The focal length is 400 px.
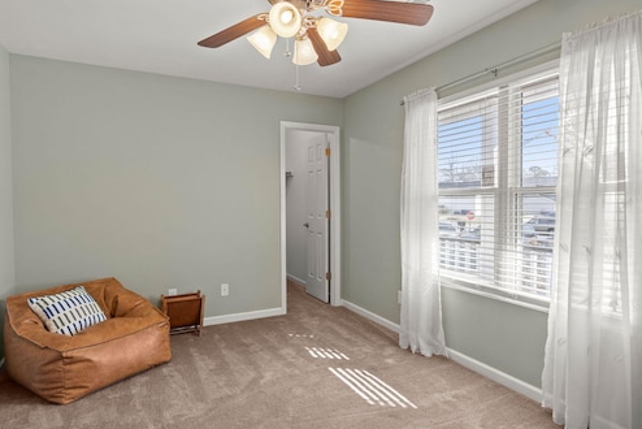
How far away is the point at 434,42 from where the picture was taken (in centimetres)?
322

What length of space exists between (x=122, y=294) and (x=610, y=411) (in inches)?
139

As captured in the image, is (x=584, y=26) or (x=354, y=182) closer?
(x=584, y=26)

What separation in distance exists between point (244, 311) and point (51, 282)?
183 centimetres

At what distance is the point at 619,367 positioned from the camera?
2012 mm

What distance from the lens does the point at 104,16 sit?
276 cm

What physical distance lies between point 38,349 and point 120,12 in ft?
7.44

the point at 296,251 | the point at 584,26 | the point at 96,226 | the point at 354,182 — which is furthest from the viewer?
the point at 296,251

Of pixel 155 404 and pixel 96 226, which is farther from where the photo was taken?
pixel 96 226

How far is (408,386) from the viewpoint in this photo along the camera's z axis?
2777 mm

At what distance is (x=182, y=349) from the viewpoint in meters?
3.53

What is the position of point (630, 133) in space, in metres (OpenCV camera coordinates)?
(1.56, -0.41, 1.98)

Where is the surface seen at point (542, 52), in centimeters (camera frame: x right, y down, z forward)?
(140, -102, 249)

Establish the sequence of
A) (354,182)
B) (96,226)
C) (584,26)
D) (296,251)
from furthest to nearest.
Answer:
(296,251) → (354,182) → (96,226) → (584,26)

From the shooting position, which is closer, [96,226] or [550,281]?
[550,281]

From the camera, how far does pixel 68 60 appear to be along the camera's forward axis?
11.9ft

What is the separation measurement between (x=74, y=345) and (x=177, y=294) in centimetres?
151

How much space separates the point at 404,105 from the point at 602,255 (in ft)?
6.84

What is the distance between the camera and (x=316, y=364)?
3189 mm

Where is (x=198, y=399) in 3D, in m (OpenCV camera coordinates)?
(-0.81, 1.22, 2.63)

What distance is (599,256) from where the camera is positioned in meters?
2.09

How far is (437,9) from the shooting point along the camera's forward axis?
267 cm

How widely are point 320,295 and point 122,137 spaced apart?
9.65ft
